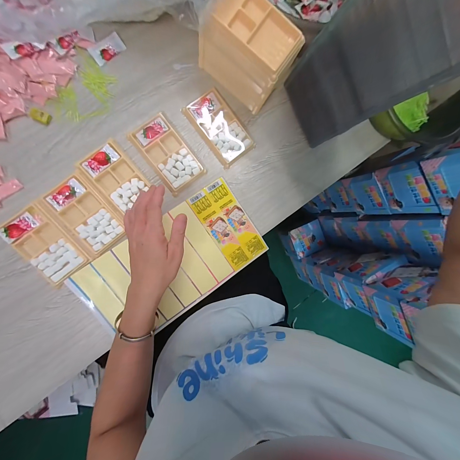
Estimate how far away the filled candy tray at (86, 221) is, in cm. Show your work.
Edge pixels: (55, 187), (112, 246)
Physical span ≈ 14.1 cm
Span in pixels = √((112 − 55)² + (246 − 187)²) = 82 px
Focal length ≈ 210 px
Depth = focal length × physical span ÷ span in pixels = 210 × 14.1 ÷ 82 = 36.1 cm
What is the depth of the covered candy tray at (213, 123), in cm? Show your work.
Edge pixels: (197, 98), (242, 156)
Physical span ≈ 14.1 cm
Span in pixels = √((242 − 197)² + (156 − 98)²) = 73 px
Depth = focal length × physical span ÷ span in pixels = 210 × 14.1 ÷ 73 = 40.6 cm
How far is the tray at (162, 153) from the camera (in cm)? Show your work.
Edge pixels: (142, 125), (188, 184)
Physical span ≈ 13.5 cm
Span in pixels = √((188 − 142)² + (184 − 125)²) = 75 px
Depth = focal length × physical span ÷ span in pixels = 210 × 13.5 ÷ 75 = 37.8 cm
